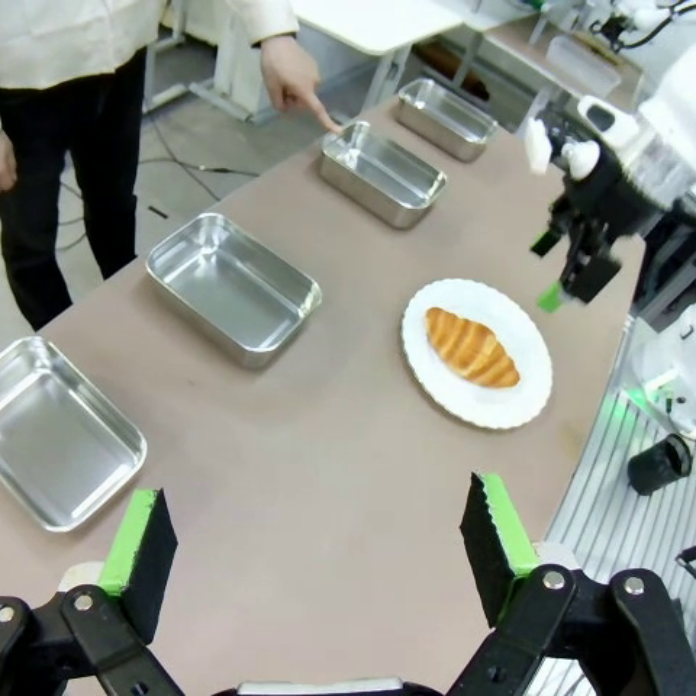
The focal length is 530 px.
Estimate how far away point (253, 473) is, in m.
0.530
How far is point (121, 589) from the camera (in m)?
0.101
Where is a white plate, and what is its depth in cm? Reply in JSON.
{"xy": [453, 399], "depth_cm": 60.5}
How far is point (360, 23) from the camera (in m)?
1.133
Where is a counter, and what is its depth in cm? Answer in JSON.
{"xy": [308, 435], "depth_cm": 56.3}
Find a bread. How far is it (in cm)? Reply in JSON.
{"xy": [470, 347], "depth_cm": 62.2}
